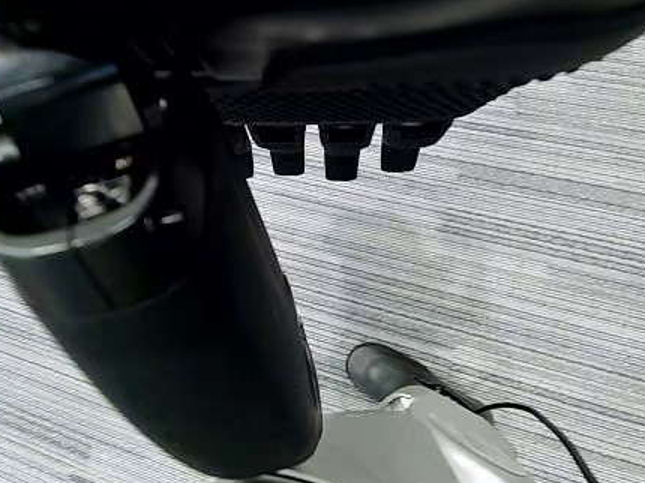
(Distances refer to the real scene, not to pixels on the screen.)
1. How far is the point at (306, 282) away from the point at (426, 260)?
~17.2 centimetres
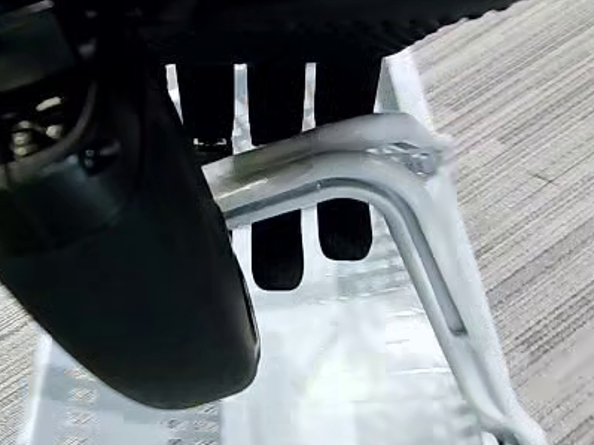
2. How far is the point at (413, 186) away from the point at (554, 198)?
~82.2 centimetres
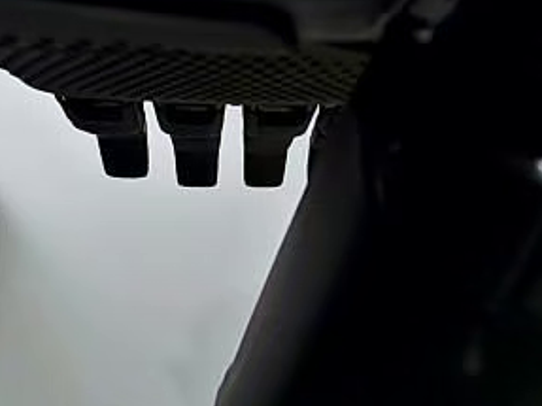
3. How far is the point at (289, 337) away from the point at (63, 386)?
~82.7 centimetres
